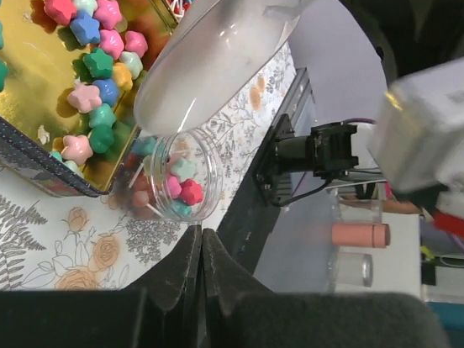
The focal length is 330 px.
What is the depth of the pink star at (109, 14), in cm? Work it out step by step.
True size: about 2.2 cm
Endpoints: (96, 11), (122, 17)
Size in the image = sqrt((122 - 96)^2 + (17 - 11)^2) = 27 px
Distance from the camera = focal length * true size / size in the image = 330 * 2.2 / 27 = 26.9 cm
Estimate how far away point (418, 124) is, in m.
0.10
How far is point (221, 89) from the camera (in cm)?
18.4
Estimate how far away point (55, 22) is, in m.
0.24
